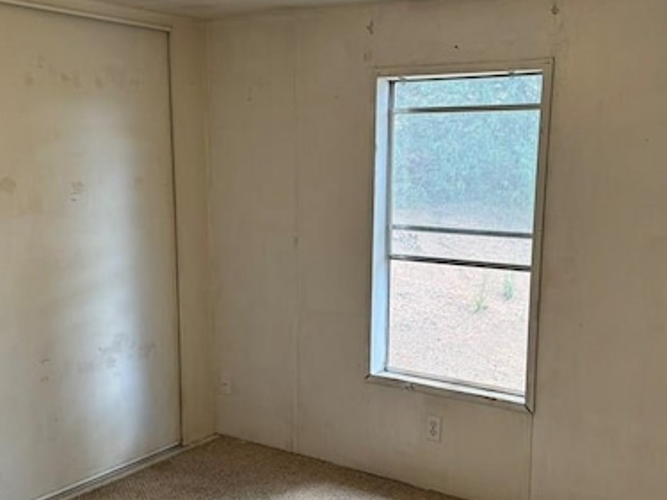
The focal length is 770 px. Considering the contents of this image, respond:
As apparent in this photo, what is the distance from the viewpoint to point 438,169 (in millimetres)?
3461

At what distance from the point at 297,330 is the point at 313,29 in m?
1.46

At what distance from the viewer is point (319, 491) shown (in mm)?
3555

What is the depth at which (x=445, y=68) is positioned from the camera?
3.32 metres

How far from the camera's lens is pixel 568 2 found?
9.88 feet

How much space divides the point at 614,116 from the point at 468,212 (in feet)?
2.43

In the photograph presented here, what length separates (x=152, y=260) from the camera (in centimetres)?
386

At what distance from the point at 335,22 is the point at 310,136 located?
533mm

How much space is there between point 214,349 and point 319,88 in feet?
5.02

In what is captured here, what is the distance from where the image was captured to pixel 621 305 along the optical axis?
2.99m

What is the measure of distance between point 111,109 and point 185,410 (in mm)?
1591

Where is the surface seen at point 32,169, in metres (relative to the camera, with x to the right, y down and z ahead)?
(-1.26, -0.33, 3.31)

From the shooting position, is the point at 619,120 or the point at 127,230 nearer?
the point at 619,120

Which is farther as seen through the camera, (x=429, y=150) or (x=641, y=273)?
(x=429, y=150)

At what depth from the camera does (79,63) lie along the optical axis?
346cm

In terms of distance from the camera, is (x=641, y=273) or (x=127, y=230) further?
(x=127, y=230)

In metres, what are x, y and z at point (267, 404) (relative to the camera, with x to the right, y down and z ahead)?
(-0.35, 0.82, 4.07)

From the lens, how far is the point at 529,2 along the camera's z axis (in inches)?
122

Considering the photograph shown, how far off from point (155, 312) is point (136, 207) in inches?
21.2

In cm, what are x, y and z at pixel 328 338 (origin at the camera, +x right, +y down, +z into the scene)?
(-3, 44, 380)

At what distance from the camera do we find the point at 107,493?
355 cm
